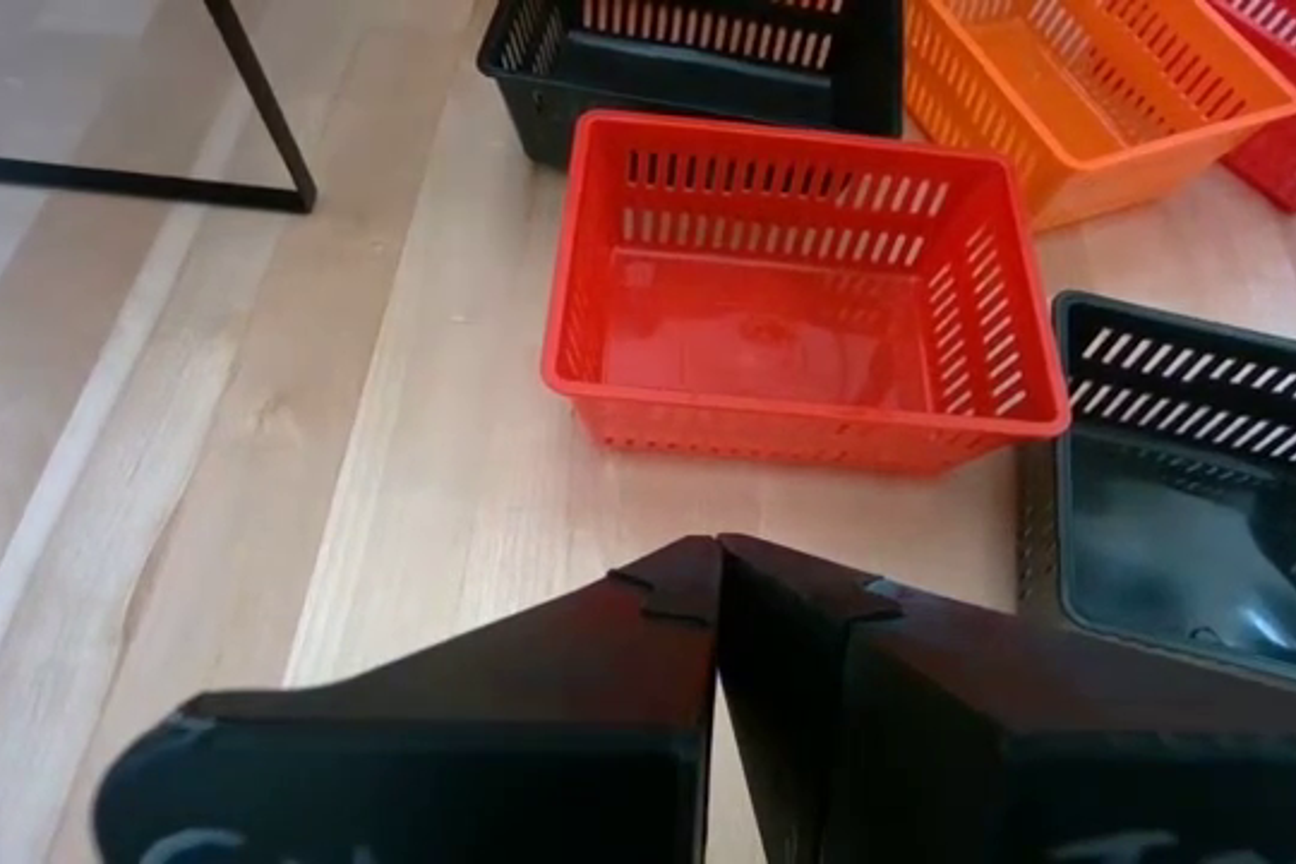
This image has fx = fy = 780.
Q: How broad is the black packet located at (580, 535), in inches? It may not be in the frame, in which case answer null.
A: null
